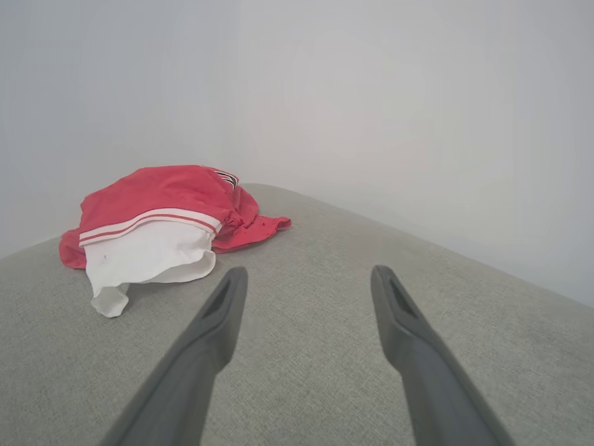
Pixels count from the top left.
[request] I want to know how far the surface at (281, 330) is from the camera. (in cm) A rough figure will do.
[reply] 26 cm
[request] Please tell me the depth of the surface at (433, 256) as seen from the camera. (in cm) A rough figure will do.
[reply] 37 cm
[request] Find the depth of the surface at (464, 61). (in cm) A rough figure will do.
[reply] 44 cm
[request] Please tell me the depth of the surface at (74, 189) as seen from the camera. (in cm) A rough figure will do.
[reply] 81 cm
